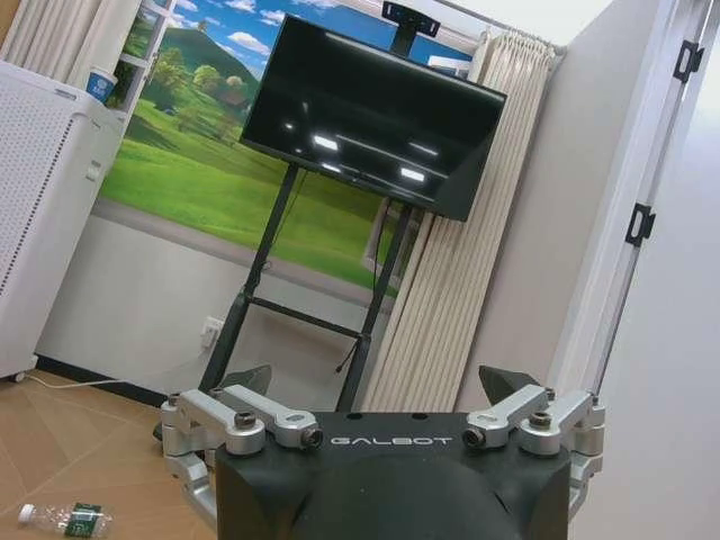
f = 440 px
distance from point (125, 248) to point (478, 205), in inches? about 60.3 in
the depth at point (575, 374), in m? about 1.235 m
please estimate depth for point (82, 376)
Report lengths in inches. about 72.3 in
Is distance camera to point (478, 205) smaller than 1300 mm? nope
